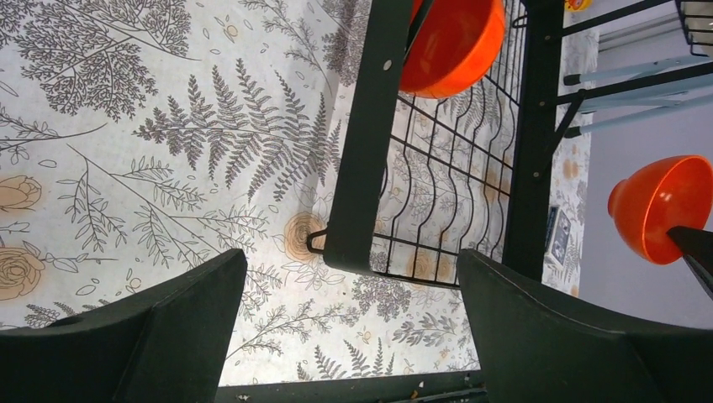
From the camera, how far is point column 247, row 47? 259 millimeters, roughly.
Please determine whether point column 414, row 226 is closer to the camera than point column 397, row 75. no
Tell me whether point column 223, row 117 is closer to the camera than point column 105, row 321. no
